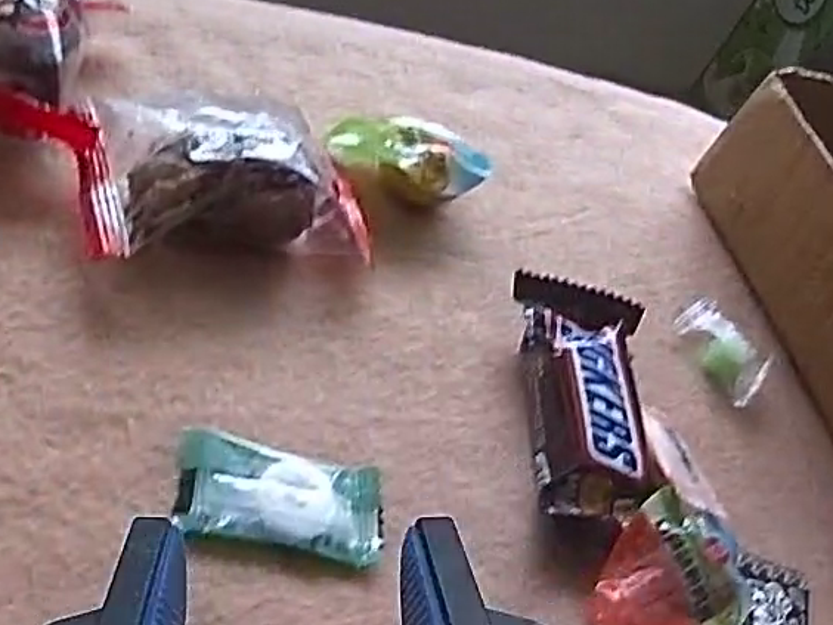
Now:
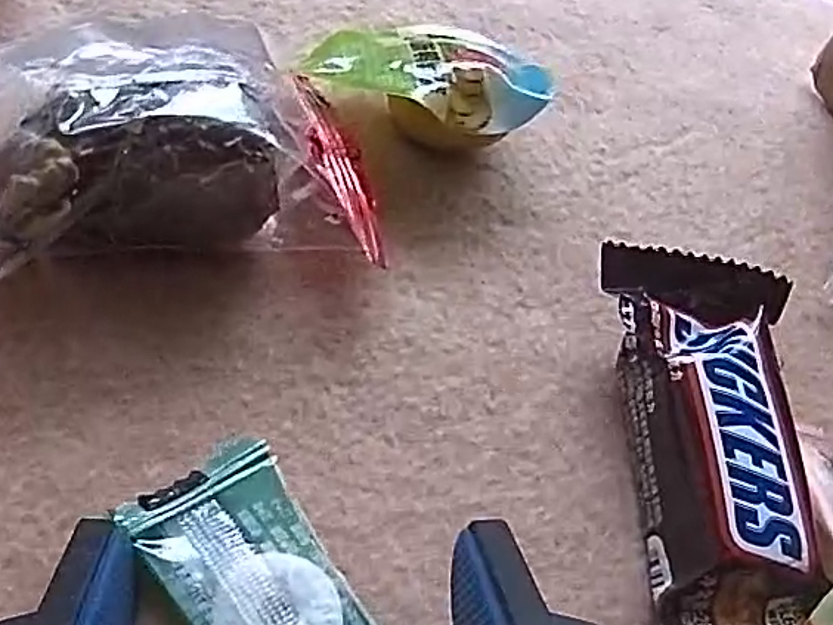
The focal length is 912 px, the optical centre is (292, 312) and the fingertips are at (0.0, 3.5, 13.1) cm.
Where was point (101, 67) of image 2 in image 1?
[212, 121]
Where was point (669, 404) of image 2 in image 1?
[552, 371]
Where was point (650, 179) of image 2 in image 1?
[555, 239]
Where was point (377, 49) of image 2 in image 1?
[374, 132]
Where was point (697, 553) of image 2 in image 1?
[566, 459]
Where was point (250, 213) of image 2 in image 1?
[295, 226]
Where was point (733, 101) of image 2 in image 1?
[624, 192]
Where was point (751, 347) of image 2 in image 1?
[610, 343]
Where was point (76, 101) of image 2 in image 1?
[199, 140]
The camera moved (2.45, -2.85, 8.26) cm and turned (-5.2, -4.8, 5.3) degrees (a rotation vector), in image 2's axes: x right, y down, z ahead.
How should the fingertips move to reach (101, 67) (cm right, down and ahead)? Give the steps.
Match in image 1: (212, 121)
Lens distortion: small
With the camera's turn undone = (212, 121) rotated by (5.2, 4.8, -5.3) degrees = (266, 39)
Parallax in x = 266 − 101 = 165 px
Pixels from centre = 266 − 292 = -26 px
Depth = (focal length × move right − pixels from centre × move ahead) ÷ parallax = (912 × 2.45 − (-26) × 8.26) ÷ 165 = (2234.4 − (-214.76)) ÷ 165 = 2449.16 ÷ 165 = 14.8 cm
Right of the camera ≈ -3.2 cm
Down from the camera ≈ -4.1 cm
From the fingertips = (right, down, depth) − fingertips = (-3.2, -4.1, 14.8) − (0.0, 3.5, 13.1) = (-3.2, -7.6, 1.7) cm
Between the fingers? no
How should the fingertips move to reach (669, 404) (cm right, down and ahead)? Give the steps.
Match in image 1: (552, 371)
Lens distortion: noticeable, but triangulation still works here
With the camera's turn undone = (552, 371) rotated by (5.2, 4.8, -5.3) degrees = (637, 260)
Parallax in y = 260 − 404 = -144 px
Pixels from centre = 260 − 312 = -52 px
Depth = (focal length × move down − pixels from centre × move ahead) ÷ parallax = (912 × (-2.85) − (-52) × 8.26) ÷ (-144) = (-2599.2 − (-429.52)) ÷ (-144) = -2169.68 ÷ (-144) = 15.1 cm
Right of the camera ≈ 6.7 cm
Down from the camera ≈ 1.6 cm
From the fingertips = (right, down, depth) − fingertips = (6.7, 1.6, 15.1) − (0.0, 3.5, 13.1) = (6.7, -1.9, 2.0) cm
Between the fingers? no
